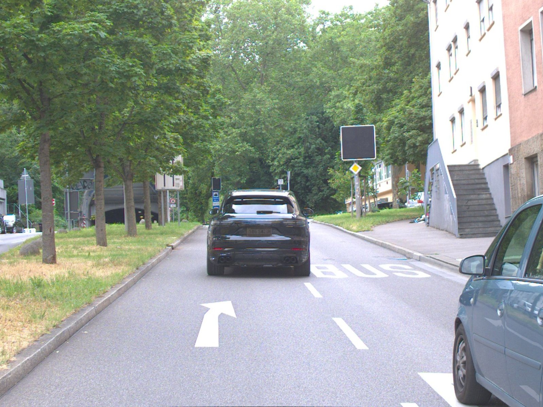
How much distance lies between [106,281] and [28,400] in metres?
10.3

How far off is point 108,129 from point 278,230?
36.2 feet

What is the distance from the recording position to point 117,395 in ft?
28.9

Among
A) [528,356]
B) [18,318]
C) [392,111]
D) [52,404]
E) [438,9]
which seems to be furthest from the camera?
[392,111]

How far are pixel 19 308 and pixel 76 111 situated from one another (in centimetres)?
819

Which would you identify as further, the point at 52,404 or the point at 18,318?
the point at 18,318

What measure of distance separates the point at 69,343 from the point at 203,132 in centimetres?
3609

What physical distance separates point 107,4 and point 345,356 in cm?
1310

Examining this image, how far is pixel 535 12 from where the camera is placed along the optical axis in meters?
26.4

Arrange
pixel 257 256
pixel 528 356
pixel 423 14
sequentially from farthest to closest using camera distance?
pixel 423 14 → pixel 257 256 → pixel 528 356

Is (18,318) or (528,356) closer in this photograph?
(528,356)

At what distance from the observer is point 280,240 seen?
69.3ft

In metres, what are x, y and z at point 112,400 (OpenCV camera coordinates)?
(-1.18, 1.45, 8.59)

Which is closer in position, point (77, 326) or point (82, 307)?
point (77, 326)

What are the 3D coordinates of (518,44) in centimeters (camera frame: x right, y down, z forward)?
(596, -380, 2813)

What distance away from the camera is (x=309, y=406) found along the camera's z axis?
8.38 metres

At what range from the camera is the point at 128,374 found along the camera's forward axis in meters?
9.75

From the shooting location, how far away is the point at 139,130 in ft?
105

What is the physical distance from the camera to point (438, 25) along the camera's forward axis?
56088 mm

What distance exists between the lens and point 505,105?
115ft

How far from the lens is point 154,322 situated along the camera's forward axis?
13.9 metres

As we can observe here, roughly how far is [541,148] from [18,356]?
720 inches

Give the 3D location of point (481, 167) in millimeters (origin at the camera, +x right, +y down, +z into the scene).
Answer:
(6859, -1172, 38187)
